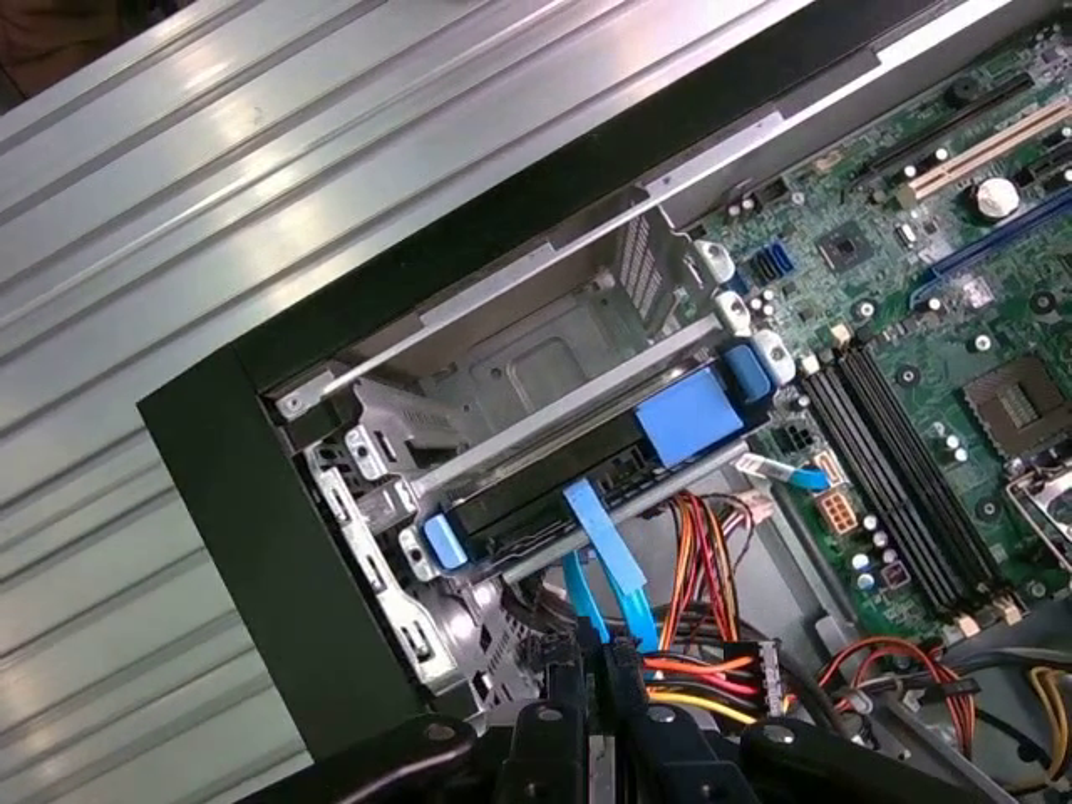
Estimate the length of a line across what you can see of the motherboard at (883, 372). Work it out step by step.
True span ≈ 26.3 cm
Edges: (883, 118), (883, 632)
Span in the image = 632 - 118 = 514 px
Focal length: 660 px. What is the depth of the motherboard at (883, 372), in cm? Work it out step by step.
Depth = focal length * true span / span in the image = 660 * 26.3 / 514 = 33.8 cm
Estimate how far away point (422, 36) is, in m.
0.383
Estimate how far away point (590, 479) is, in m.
0.205
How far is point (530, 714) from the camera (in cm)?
11.0
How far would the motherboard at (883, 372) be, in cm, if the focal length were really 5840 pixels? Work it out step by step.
Depth = focal length * true span / span in the image = 5840 * 26.3 / 514 = 298.8 cm
